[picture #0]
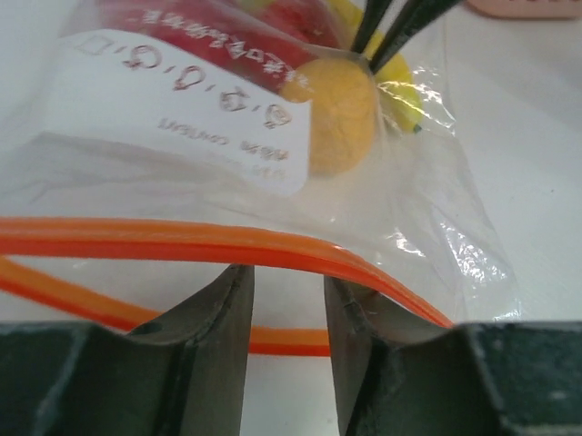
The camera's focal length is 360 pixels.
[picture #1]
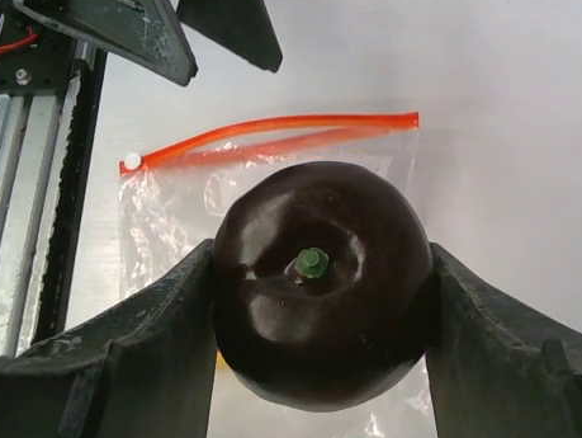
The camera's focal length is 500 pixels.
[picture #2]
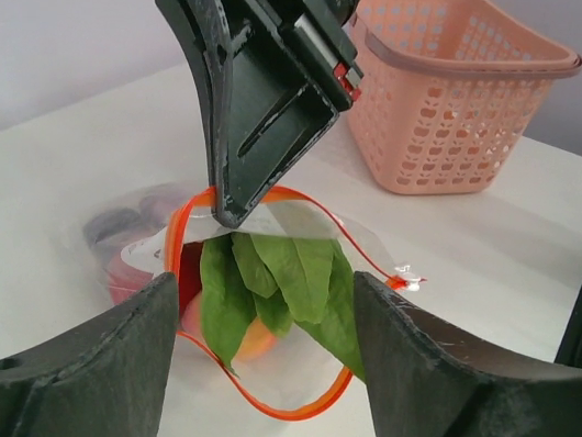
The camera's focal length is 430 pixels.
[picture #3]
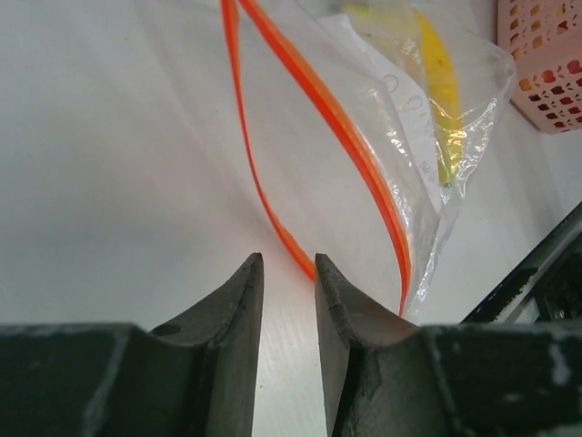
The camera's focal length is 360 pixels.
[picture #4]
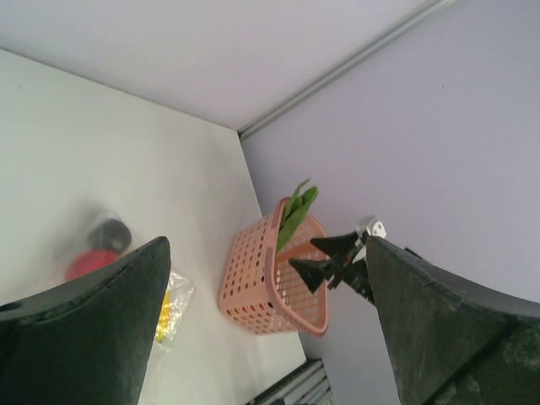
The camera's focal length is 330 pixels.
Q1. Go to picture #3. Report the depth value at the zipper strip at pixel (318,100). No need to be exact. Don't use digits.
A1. thirteen centimetres

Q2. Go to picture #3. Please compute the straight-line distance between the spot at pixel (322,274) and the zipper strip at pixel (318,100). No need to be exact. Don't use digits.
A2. six centimetres

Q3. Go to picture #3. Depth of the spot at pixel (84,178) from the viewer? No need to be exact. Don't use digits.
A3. sixteen centimetres

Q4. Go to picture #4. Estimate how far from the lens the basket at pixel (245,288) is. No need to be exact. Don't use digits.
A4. sixty-five centimetres

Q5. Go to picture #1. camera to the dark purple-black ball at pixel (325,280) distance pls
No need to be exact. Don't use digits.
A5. eleven centimetres

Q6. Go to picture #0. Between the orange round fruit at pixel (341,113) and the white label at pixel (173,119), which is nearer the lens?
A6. the white label

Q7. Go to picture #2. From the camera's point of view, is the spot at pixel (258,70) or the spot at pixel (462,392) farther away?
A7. the spot at pixel (258,70)

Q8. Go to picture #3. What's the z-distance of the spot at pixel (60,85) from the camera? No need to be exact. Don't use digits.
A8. sixteen centimetres

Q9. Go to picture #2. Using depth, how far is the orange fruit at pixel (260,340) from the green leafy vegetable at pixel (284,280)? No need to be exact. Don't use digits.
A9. eight centimetres

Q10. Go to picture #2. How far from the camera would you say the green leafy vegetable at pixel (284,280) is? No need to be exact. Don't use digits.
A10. twenty-five centimetres

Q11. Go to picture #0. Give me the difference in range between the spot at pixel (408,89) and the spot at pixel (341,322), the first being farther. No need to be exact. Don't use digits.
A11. thirteen centimetres

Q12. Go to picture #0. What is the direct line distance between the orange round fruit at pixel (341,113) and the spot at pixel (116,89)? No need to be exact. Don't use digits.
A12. eleven centimetres

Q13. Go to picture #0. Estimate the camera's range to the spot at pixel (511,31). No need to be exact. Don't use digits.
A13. thirty-two centimetres

